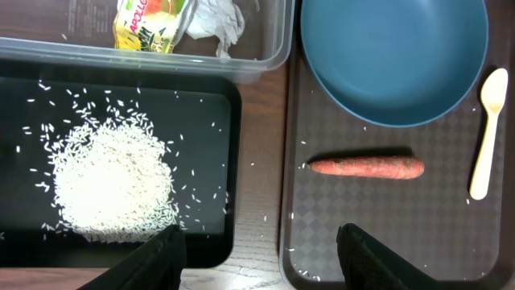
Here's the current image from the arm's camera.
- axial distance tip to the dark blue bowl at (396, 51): 25.7 centimeters
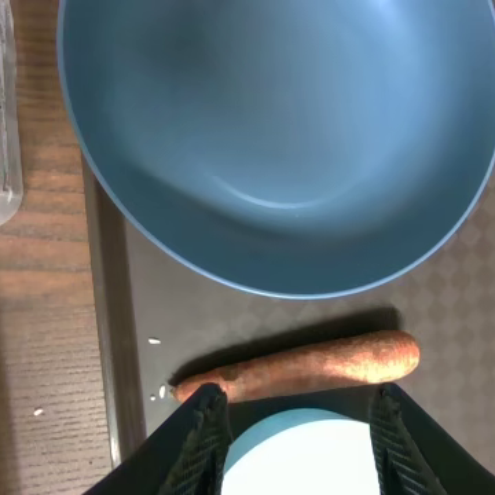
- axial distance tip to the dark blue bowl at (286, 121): 17.4 centimeters
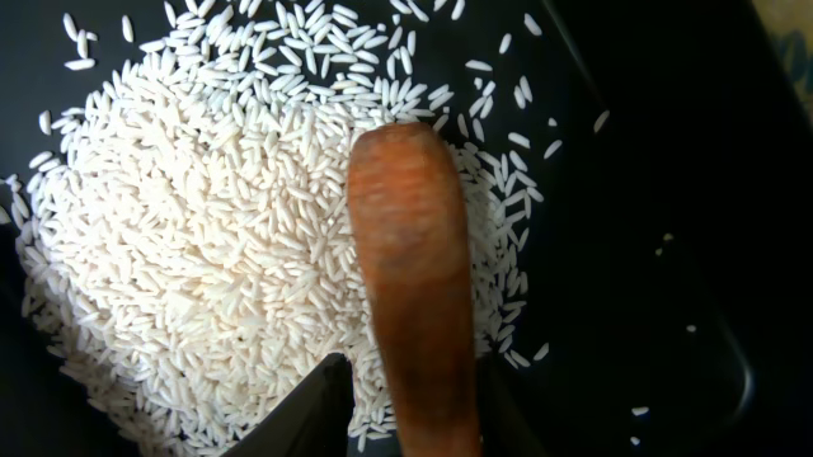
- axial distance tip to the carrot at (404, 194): 0.7 centimeters
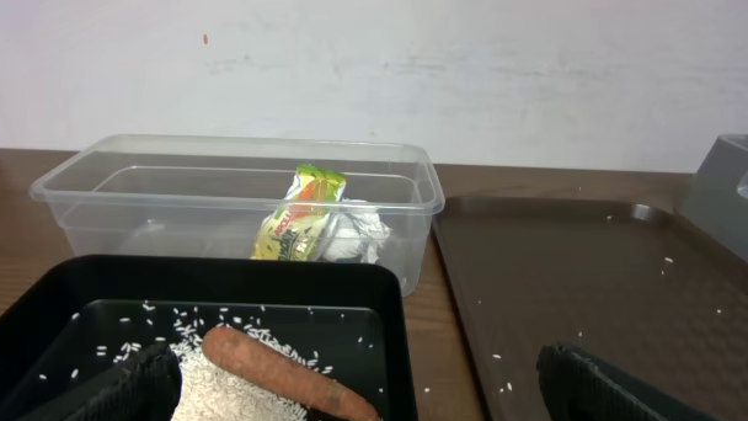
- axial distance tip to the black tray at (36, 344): 14.3 centimeters
